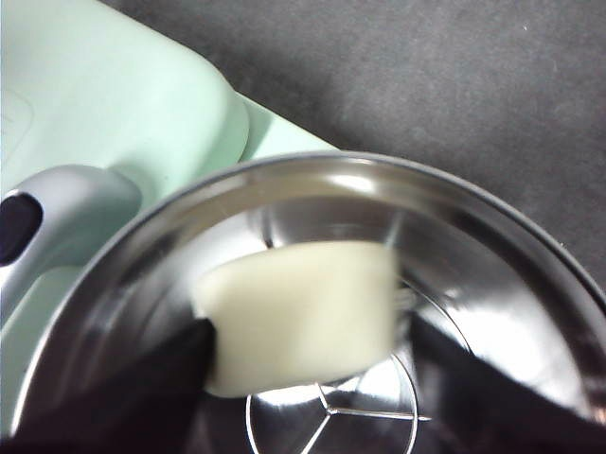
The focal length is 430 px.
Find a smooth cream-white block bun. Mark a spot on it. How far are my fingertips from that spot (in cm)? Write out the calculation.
Where the fingertips would meet: pixel (314, 327), depth ≈ 12.3 cm
Smooth cream-white block bun: pixel (298, 313), depth ≈ 12.2 cm
Forward = object depth − fingertip depth = 12.2 − 12.3 = -0.1 cm
Right of the fingertips ≈ -0.4 cm
Down from the fingertips ≈ -0.4 cm
Total distance = √(forward² + right² + down²) = √((-0.1)² + (-0.4)² + (-0.4)²) = 0.6 cm
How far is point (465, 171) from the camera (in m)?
0.243
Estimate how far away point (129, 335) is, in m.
0.121
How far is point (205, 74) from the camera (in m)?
0.174
